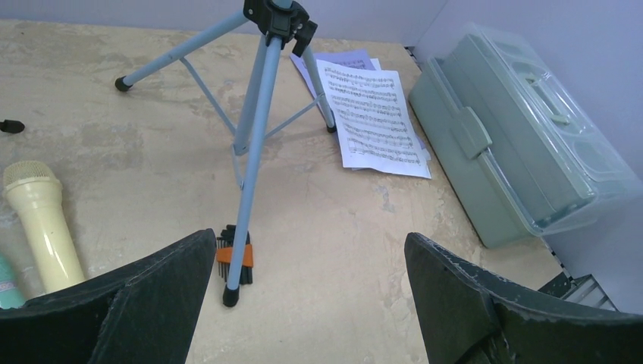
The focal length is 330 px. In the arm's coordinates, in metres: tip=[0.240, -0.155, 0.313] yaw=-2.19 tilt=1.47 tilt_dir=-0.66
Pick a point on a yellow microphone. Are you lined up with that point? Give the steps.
Yellow microphone: at (32, 193)
Where the gripper would land, going straight down: (222, 346)
Offset right in the image ≈ -0.228 m
Offset up in the image ≈ 0.126 m
Image right, in the arm's axes = (cos(yaw), sin(yaw)) = (cos(-2.19), sin(-2.19)) = (-0.580, -0.814)
Image up, in the arm's axes = (-sin(yaw), cos(yaw)) = (0.814, -0.580)
Move = offset right * image right + offset up * image up = -0.228 * (-0.580, -0.814) + 0.126 * (0.814, -0.580) = (0.235, 0.113) m
Target = tip + move = (0.240, -0.155) + (0.235, 0.113) = (0.475, -0.042) m
Distance to move = sqrt(0.235^2 + 0.113^2) = 0.261 m
Lined up (within 0.02 m)? 0.261 >= 0.02, so no
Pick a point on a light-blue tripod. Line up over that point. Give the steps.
Light-blue tripod: at (280, 18)
Where the gripper would land, going straight down: (222, 346)
Offset right in the image ≈ -0.024 m, ignoring height (the point only appears right of the landing spot because of the viewpoint)
Offset up in the image ≈ 0.231 m
Image right, in the arm's axes = (cos(yaw), sin(yaw)) = (cos(-2.19), sin(-2.19)) = (-0.580, -0.814)
Image up, in the arm's axes = (-sin(yaw), cos(yaw)) = (0.814, -0.580)
Move = offset right * image right + offset up * image up = -0.024 * (-0.580, -0.814) + 0.231 * (0.814, -0.580) = (0.202, -0.114) m
Target = tip + move = (0.240, -0.155) + (0.202, -0.114) = (0.442, -0.269) m
Distance to move = sqrt(0.202^2 + (-0.114)^2) = 0.232 m
Lined up to begin with (within 0.02 m)? 0.232 >= 0.02, so no
